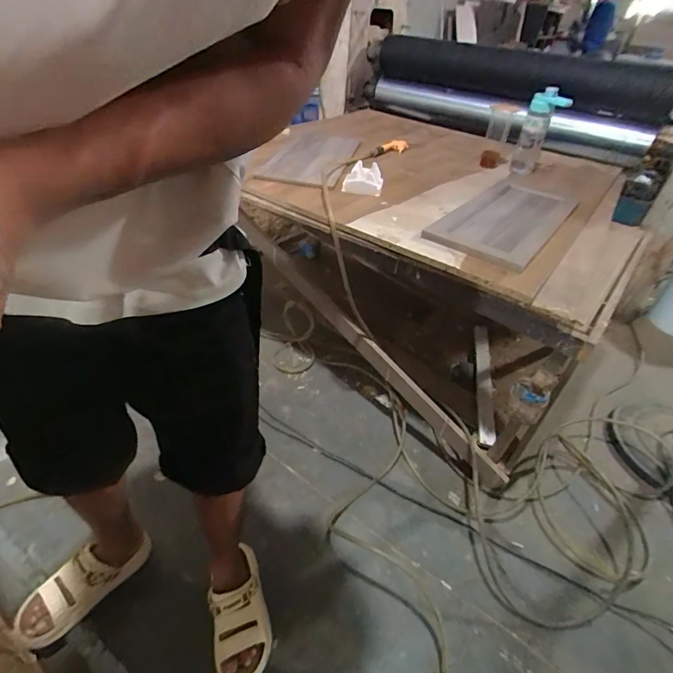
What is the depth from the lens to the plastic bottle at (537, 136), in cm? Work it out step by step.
Opposite edges: (558, 88), (510, 172)
Actual size across the view ≈ 30.5 cm
Apparent size = √((558 − 510)² + (172 − 88)²) = 97 px
Focal length ≈ 390 px
Depth = focal length × actual size ÷ apparent size = 390 × 30.5 ÷ 97 = 122.6 cm
